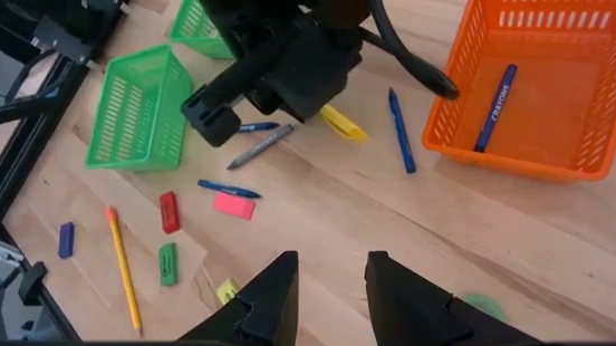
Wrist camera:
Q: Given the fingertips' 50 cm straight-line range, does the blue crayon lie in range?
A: yes
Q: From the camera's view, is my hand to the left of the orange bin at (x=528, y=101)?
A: yes
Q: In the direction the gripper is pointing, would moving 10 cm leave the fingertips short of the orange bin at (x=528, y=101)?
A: yes
